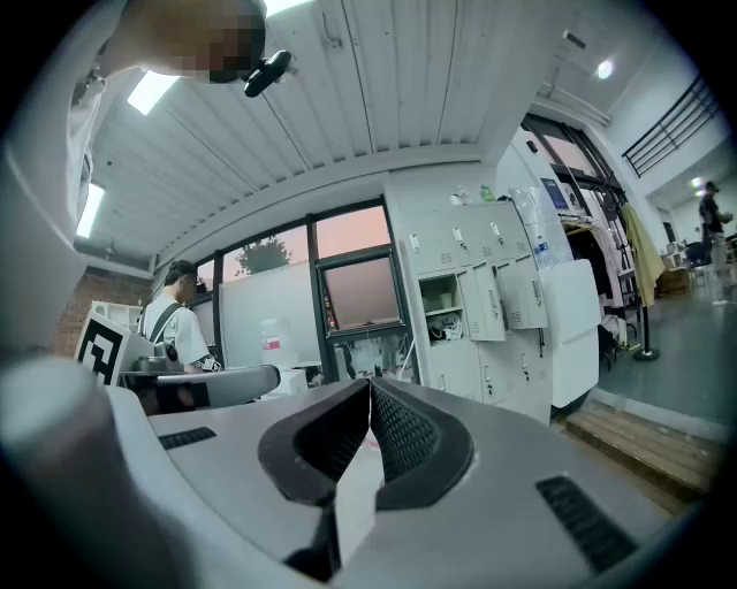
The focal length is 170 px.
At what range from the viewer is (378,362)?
190.3 centimetres

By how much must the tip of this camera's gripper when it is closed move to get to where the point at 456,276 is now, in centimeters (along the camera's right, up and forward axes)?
(55.2, 16.3, 89.1)

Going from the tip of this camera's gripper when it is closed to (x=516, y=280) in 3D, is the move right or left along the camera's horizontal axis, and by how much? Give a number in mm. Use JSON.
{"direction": "right", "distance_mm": 888}

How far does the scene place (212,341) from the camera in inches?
81.59

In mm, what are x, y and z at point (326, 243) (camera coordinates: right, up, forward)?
(-494, 617, 2019)

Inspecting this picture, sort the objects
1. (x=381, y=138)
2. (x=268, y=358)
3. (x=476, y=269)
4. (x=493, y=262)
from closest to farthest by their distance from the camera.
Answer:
(x=476, y=269), (x=493, y=262), (x=268, y=358), (x=381, y=138)

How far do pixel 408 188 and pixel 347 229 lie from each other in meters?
0.834

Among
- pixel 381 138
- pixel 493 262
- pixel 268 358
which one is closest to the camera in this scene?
pixel 493 262

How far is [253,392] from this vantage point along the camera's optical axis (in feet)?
0.384

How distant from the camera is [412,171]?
1.628 metres

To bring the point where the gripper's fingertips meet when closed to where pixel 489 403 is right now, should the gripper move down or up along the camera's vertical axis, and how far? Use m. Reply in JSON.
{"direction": "down", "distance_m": 0.628}

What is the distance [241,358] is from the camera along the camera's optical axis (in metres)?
1.951

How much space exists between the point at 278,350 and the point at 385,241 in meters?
1.515

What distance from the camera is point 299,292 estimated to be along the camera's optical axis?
1900mm

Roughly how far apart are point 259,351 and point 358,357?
1.236 meters

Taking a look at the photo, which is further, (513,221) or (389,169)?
(389,169)

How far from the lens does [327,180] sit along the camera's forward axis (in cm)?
166.9

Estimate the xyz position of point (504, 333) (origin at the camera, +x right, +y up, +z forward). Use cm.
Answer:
(66.9, -18.8, 71.1)

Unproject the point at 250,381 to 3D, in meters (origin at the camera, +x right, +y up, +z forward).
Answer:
(-0.095, -0.071, 0.118)

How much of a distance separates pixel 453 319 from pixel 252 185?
247.5 centimetres

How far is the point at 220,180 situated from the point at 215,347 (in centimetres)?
218.9

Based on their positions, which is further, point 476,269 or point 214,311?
point 214,311

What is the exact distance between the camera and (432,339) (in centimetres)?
114.7

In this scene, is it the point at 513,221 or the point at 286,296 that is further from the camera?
the point at 286,296

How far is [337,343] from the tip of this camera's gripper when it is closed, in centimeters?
174.2

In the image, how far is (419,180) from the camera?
1608mm

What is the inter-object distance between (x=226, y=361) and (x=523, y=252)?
3474mm
